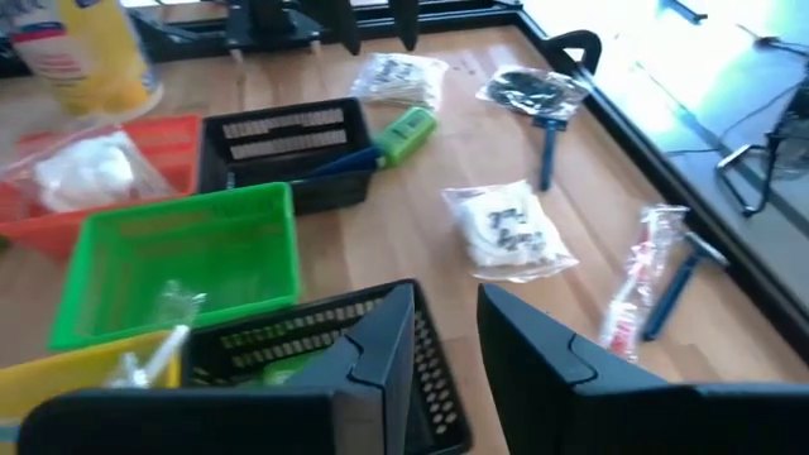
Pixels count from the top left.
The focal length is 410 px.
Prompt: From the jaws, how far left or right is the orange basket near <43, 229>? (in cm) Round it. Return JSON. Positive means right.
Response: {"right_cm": -30}

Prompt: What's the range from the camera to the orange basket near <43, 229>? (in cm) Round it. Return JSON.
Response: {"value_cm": 31}

